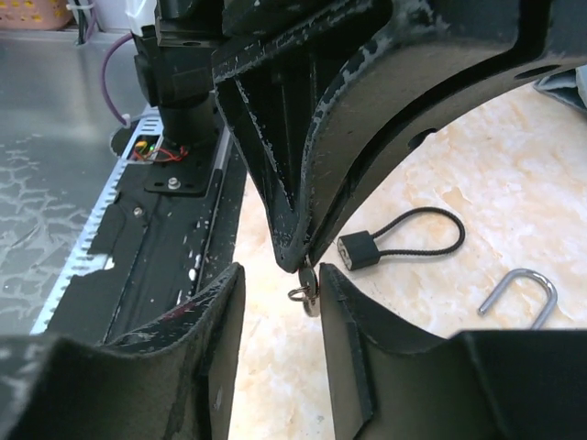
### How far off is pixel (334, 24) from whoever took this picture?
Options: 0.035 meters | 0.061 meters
0.061 meters

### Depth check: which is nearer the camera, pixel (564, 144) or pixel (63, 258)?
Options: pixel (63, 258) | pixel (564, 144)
pixel (63, 258)

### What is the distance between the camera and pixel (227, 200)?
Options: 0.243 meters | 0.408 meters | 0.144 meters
0.408 meters

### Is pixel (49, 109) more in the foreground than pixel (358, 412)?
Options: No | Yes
No

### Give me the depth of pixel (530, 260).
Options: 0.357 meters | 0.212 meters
0.357 meters

